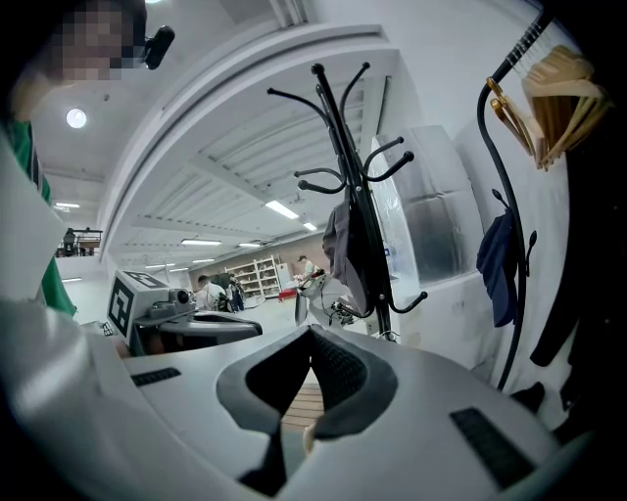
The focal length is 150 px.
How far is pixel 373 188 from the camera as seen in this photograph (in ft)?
2.879

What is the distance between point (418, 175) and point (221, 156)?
1964mm

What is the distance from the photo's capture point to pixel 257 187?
2306 mm

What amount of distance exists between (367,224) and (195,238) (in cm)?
414.5

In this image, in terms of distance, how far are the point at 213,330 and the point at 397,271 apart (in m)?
0.875

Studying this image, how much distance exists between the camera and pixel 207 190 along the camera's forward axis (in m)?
1.939

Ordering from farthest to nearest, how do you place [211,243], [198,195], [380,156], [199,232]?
[211,243] → [199,232] → [198,195] → [380,156]

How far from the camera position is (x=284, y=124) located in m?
1.250

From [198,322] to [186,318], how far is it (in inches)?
0.96

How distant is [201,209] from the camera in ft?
7.915

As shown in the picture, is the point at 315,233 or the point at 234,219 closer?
the point at 234,219

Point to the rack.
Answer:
(345, 197)

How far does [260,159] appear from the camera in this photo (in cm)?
171.2

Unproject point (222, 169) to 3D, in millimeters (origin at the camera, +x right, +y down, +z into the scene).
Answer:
(-1145, -1056, 1553)

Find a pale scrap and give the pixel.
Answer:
(309, 435)

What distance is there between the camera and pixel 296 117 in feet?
3.908

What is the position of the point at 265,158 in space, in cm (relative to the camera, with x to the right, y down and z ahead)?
(-62.9, -125.9, 170.9)

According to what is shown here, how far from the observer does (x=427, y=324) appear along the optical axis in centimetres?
44.6

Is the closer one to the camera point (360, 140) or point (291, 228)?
point (360, 140)
